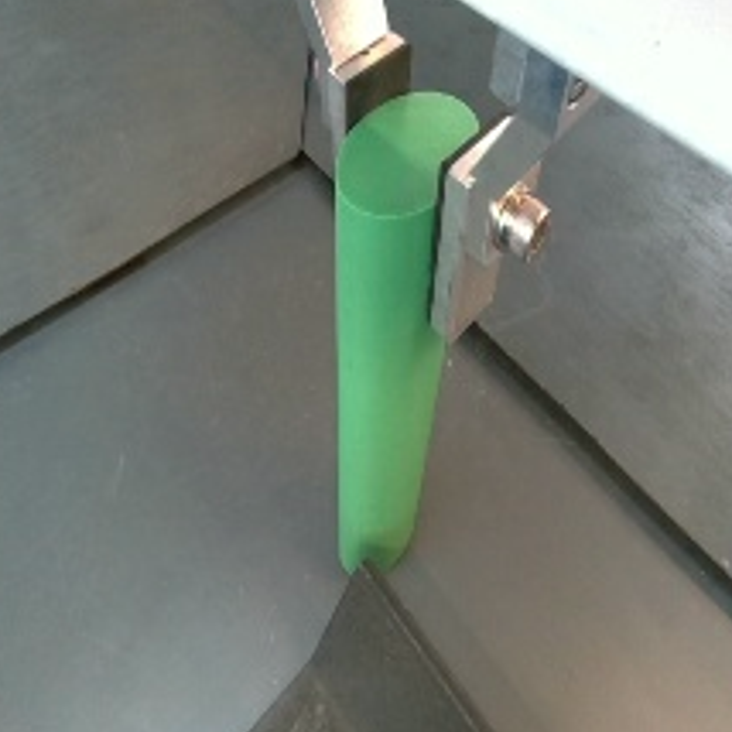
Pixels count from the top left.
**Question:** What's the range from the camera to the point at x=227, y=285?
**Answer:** approx. 12.5 in

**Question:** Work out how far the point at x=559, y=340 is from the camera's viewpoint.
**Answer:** approx. 10.5 in

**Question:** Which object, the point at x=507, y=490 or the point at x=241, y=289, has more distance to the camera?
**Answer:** the point at x=241, y=289

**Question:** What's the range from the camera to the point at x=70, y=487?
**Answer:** approx. 9.9 in

